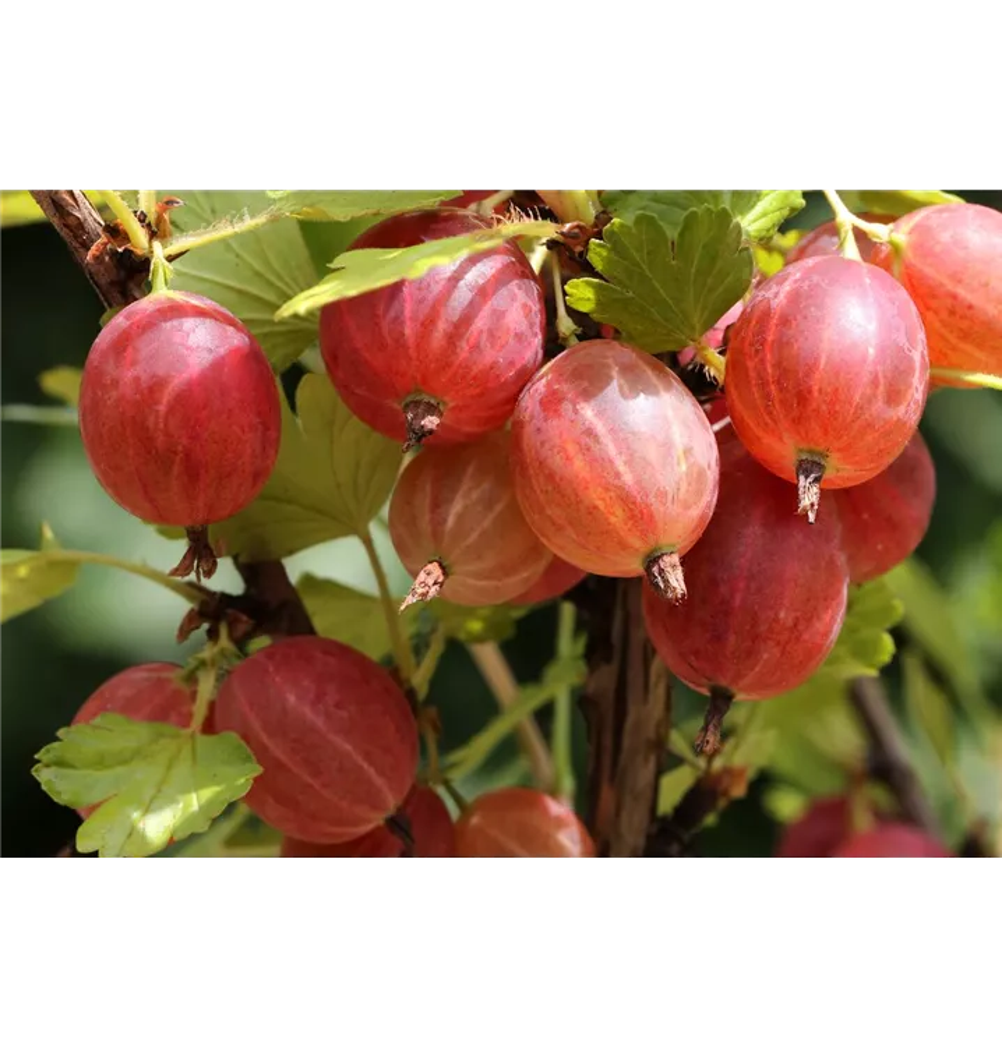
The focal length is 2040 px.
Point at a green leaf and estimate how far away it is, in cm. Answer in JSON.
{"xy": [401, 264], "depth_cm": 16.8}
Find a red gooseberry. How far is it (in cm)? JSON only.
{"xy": [180, 416], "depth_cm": 17.4}
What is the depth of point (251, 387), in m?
0.179
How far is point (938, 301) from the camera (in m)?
0.182
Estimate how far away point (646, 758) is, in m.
0.219
